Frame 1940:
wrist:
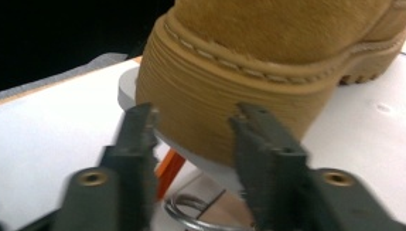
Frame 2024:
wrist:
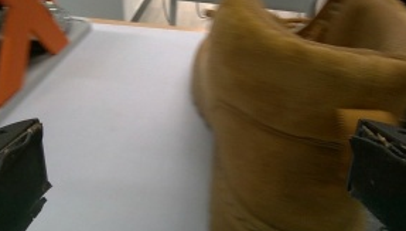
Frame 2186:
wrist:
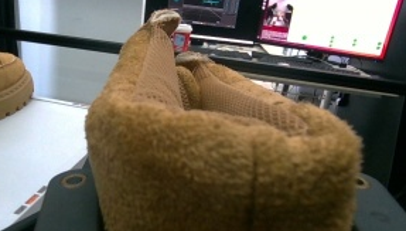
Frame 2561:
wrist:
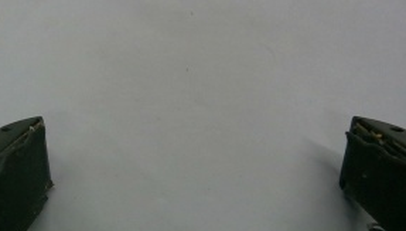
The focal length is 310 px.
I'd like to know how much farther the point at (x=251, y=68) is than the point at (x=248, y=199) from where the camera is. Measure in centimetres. About 2.2cm
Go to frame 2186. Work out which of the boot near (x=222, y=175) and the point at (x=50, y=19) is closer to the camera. The boot near (x=222, y=175)
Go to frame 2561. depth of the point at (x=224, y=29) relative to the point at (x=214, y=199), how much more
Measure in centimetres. About 3.0cm
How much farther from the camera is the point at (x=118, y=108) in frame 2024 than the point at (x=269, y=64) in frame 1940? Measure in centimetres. 18.3cm
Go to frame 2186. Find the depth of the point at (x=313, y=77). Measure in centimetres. About 106.2cm
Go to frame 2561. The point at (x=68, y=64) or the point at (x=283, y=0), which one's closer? The point at (x=68, y=64)
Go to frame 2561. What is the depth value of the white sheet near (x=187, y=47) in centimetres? About 12.1cm
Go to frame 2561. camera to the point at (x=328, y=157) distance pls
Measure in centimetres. About 10.7cm
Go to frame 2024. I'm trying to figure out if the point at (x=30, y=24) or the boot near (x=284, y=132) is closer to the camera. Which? The boot near (x=284, y=132)
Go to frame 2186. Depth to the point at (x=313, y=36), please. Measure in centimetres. About 158.1cm
